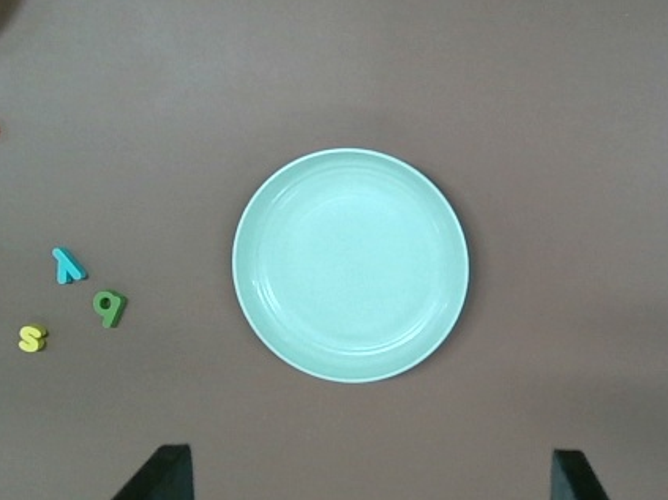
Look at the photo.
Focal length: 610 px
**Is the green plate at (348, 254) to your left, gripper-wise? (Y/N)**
Y

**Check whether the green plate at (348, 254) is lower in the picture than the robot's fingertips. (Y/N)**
N.

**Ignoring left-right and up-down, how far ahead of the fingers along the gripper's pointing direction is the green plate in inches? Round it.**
Estimated 15 inches.

